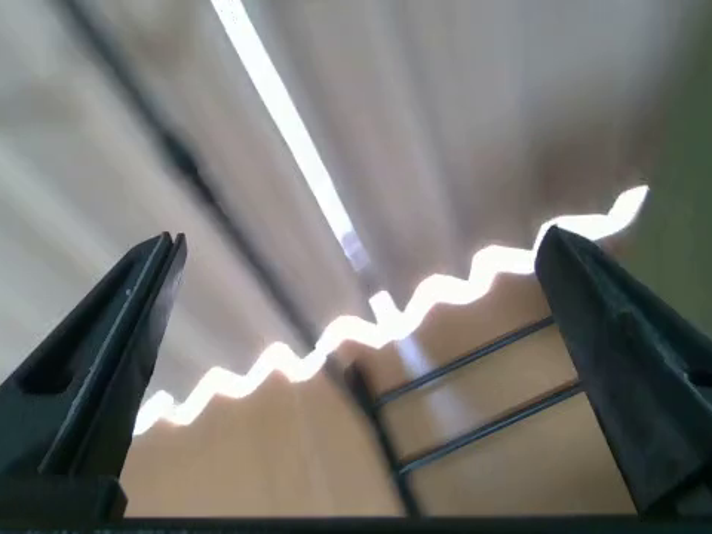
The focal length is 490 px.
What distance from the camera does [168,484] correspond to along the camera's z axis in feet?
3.694

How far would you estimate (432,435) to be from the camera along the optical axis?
1015mm

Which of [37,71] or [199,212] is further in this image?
[199,212]

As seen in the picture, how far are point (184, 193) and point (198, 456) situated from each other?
0.713m

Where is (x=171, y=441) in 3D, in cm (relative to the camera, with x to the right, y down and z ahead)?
(-47.2, 44.4, 119.3)

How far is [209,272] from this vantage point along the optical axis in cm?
86.4

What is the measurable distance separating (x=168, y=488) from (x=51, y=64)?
3.166 ft

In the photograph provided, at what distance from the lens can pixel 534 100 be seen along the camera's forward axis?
816 millimetres

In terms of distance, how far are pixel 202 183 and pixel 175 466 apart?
769mm

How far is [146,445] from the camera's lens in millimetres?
1208

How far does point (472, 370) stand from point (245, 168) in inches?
25.96

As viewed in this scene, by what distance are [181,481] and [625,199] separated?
1181 mm

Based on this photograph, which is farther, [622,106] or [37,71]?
[622,106]

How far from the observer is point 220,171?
74.1 cm

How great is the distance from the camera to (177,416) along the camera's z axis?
3.958 ft

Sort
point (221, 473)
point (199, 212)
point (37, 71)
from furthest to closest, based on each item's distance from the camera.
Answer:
point (221, 473)
point (199, 212)
point (37, 71)

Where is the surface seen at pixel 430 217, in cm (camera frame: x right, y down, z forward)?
(13.8, -9.4, 92.0)

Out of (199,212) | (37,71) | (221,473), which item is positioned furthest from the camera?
(221,473)

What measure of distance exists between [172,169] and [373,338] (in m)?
0.639

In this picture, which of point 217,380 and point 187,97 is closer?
point 187,97

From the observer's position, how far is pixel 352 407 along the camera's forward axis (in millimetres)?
1101

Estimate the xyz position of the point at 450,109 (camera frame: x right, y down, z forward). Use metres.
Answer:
(0.147, -0.251, 0.775)

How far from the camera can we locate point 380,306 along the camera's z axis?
1.083 metres
